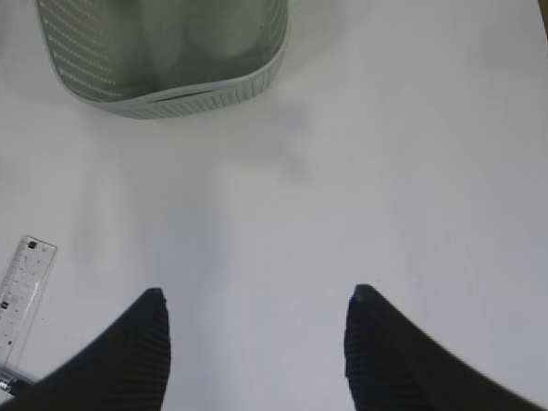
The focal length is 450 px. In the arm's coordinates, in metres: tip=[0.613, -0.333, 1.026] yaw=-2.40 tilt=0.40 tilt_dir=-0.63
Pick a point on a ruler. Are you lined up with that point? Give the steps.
Ruler: pixel (4, 330)
Where the gripper would land: (271, 225)
Gap right in the image ≈ -0.212 m
Gap up in the image ≈ -0.083 m
Image right, in the arm's axes = (cos(yaw), sin(yaw)) = (cos(-2.40), sin(-2.40)) = (-0.737, -0.675)
Image up, in the arm's axes = (-sin(yaw), cos(yaw)) = (0.675, -0.737)
Move = gap right * image right + gap up * image up = -0.212 * (-0.737, -0.675) + (-0.083) * (0.675, -0.737) = (0.100, 0.204) m
Target = tip + move = (0.613, -0.333) + (0.100, 0.204) = (0.713, -0.129) m
Distance to move = sqrt(0.100^2 + 0.204^2) = 0.227 m
Lined up (within 0.02 m)? 0.227 >= 0.02, so no
